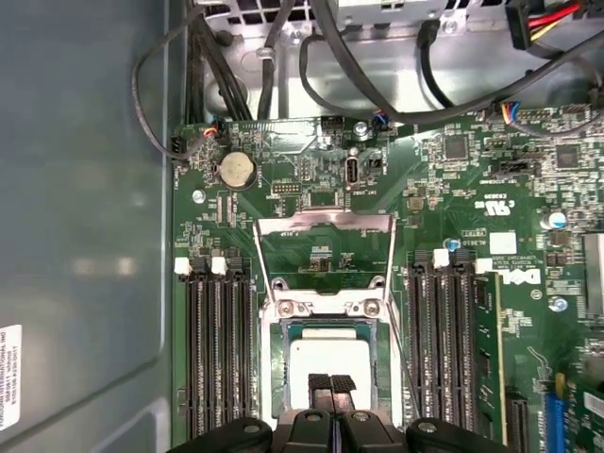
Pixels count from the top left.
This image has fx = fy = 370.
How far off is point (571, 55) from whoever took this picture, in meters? Point (571, 55) sits about 0.183 m away.
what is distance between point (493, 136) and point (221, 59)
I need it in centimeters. Approximately 16.6 cm.
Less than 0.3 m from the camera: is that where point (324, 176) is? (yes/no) Yes.
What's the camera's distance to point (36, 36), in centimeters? Somewhere near 12.6 cm.
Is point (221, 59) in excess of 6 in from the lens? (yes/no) Yes.
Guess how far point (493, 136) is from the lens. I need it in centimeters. Somewhere near 20.4 cm.
